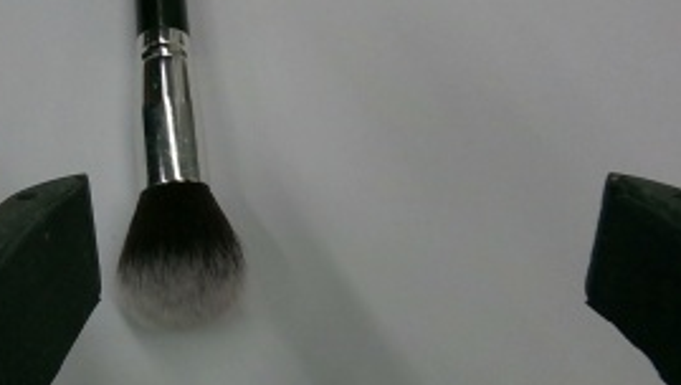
> Let me know the depth of the spot at pixel [143, 24].
Roughly 16.6 cm.
> How far is the spot at pixel [315, 49] from where the picture was taken?
19.2 cm, roughly.
> Please estimate how far the spot at pixel [6, 381] lies from the spot at pixel [62, 307].
That's roughly 1.4 cm.
> Order the spot at pixel [62, 307] and the spot at pixel [381, 328] by distance to the camera: which is closest?
Looks like the spot at pixel [62, 307].
> How long would a straight line from the spot at pixel [381, 328] to the spot at pixel [360, 335] be?
That's roughly 0.7 cm.
